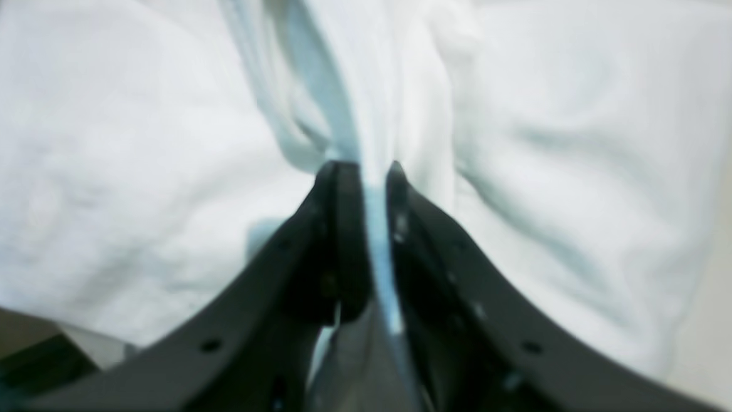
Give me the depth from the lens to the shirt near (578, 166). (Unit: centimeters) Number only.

13.6

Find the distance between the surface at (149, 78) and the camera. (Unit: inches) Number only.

5.9

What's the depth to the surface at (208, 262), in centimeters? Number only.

14.1

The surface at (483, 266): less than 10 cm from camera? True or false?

true

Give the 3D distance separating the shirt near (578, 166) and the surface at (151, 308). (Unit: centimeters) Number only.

16.1

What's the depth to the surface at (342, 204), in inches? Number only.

3.8

